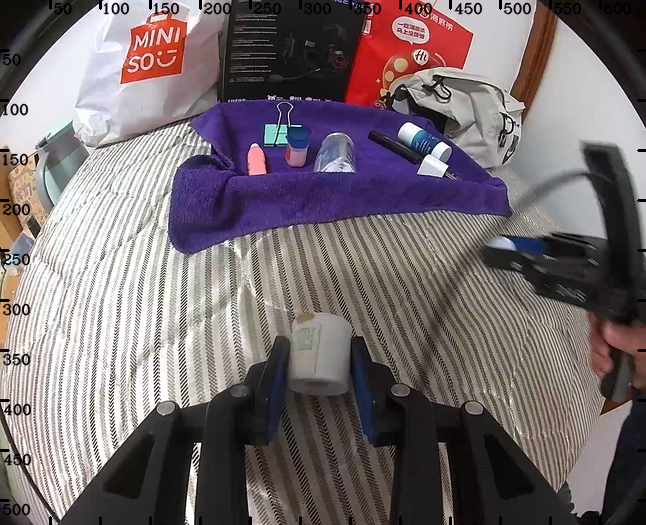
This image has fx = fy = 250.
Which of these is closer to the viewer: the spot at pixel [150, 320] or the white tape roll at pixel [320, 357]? the white tape roll at pixel [320, 357]
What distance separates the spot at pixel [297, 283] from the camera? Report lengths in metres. approx. 0.152 m
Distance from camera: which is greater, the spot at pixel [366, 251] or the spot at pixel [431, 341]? the spot at pixel [366, 251]
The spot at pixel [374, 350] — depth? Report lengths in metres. approx. 0.133 m
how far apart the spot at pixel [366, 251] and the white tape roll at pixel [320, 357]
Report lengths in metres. approx. 0.099 m
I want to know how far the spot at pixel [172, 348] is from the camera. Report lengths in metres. approx. 0.114 m
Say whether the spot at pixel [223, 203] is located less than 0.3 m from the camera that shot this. yes
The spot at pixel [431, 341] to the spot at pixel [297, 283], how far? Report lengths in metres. approx. 0.092 m
